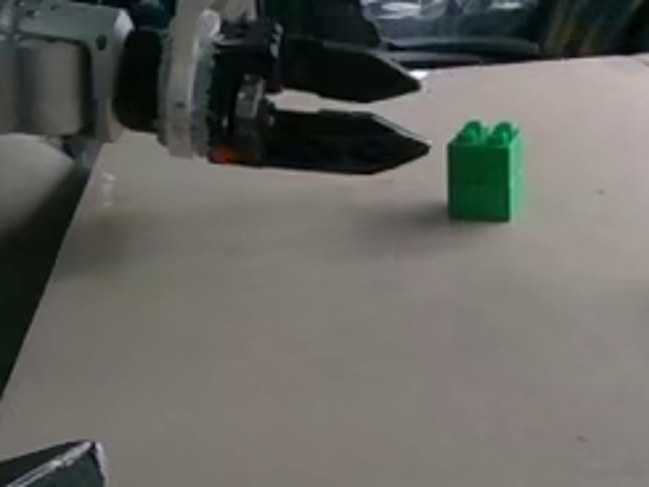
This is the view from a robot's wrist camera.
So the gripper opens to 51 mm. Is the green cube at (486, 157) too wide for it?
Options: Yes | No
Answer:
No
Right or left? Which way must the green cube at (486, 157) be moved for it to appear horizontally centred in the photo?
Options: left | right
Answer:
left
